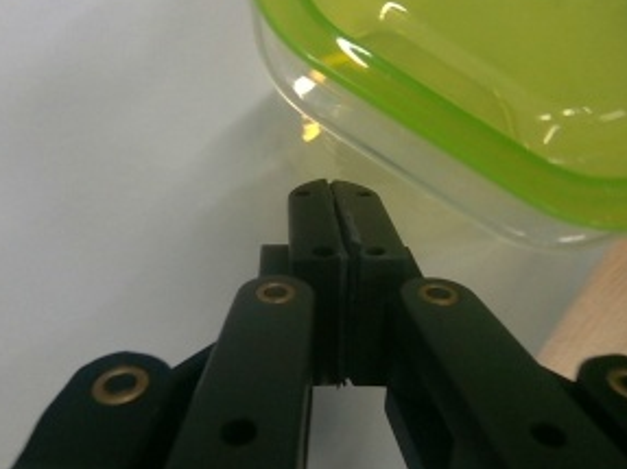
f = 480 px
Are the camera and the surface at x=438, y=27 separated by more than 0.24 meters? No.
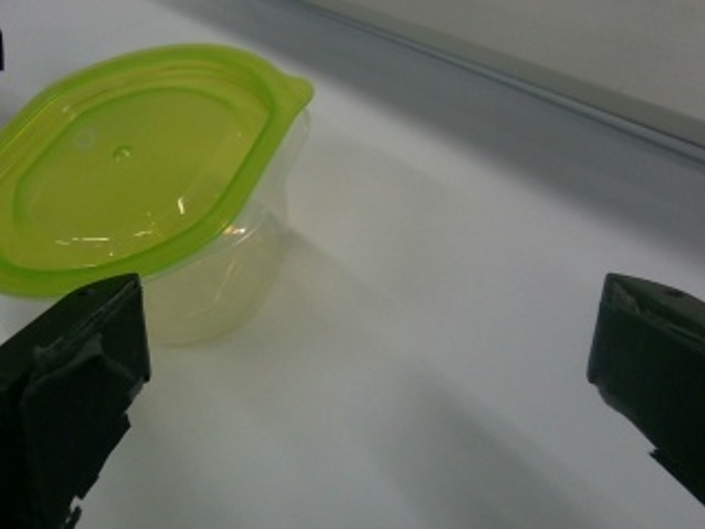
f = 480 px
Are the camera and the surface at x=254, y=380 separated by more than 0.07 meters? Yes.
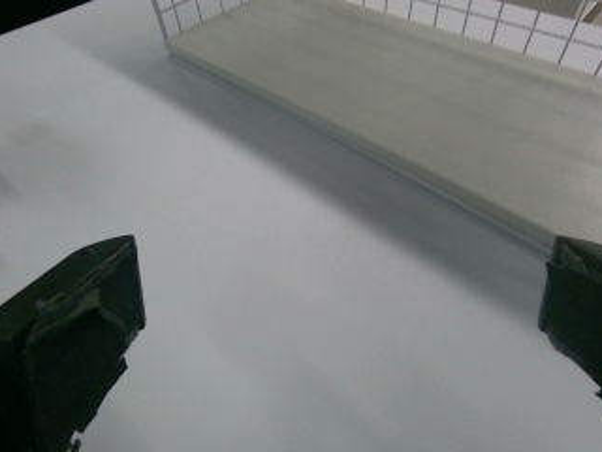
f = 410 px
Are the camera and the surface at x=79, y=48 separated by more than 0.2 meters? Yes.
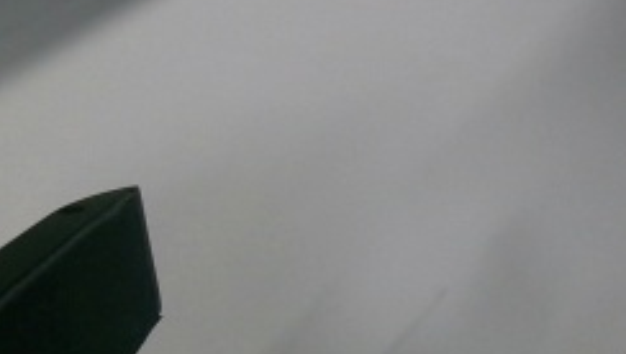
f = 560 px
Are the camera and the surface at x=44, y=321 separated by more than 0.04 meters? Yes.
